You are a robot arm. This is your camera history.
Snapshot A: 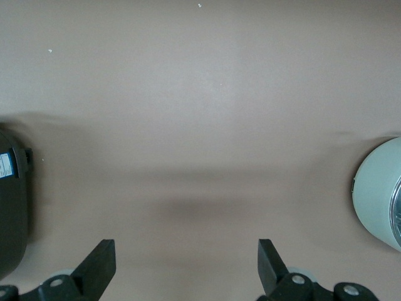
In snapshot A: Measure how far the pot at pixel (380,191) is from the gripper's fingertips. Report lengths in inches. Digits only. 18
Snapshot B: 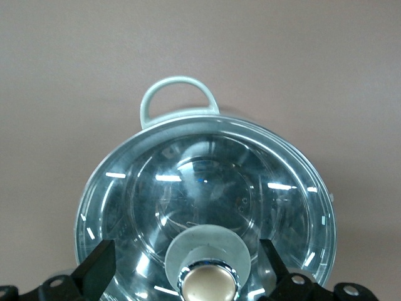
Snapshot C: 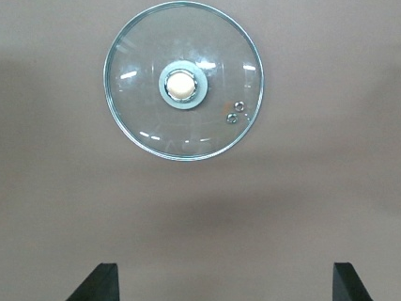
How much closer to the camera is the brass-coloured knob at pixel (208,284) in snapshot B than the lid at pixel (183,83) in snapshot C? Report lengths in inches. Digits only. 13
